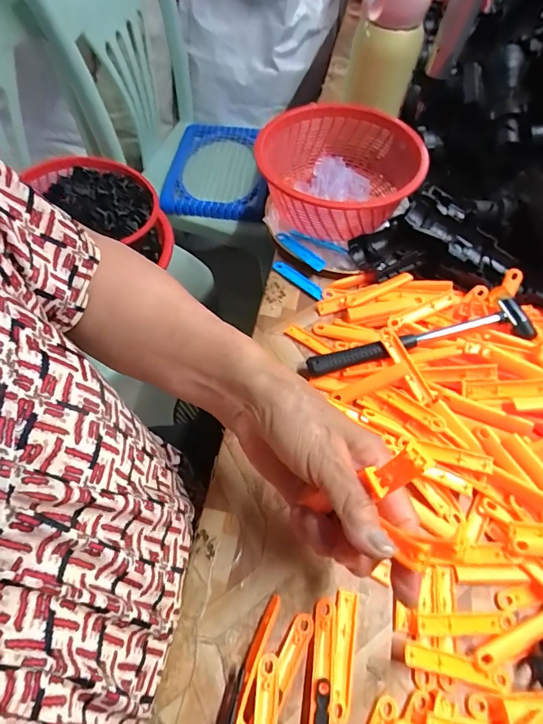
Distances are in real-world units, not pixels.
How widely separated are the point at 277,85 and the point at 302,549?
3.472 ft

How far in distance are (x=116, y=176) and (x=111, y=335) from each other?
52.8 centimetres

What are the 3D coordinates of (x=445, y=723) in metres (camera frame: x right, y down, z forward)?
(0.110, 0.228, 0.259)

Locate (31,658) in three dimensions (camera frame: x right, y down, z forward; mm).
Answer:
(-97, 120, 167)

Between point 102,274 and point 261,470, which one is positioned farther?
point 102,274

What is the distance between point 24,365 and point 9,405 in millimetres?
21

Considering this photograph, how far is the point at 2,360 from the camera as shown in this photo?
0.618ft

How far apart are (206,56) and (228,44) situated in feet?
0.251

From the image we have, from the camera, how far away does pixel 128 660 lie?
0.772 ft

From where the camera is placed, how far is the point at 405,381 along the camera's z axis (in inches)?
14.66

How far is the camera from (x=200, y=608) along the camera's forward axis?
295mm

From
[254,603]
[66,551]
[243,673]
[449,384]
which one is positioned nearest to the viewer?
[66,551]

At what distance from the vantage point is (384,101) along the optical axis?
0.569m

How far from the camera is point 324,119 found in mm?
494

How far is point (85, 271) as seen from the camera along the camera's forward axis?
302mm

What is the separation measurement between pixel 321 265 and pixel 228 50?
0.831 metres

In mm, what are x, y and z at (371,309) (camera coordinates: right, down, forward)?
(103, -53, 422)

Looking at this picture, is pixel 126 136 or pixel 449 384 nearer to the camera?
pixel 449 384

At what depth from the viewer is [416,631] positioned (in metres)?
0.291

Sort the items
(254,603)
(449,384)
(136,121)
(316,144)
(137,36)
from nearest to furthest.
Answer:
(254,603) → (449,384) → (316,144) → (137,36) → (136,121)

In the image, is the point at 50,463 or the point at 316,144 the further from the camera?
the point at 316,144

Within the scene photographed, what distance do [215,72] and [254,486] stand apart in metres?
1.075

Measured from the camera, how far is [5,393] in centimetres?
18.6
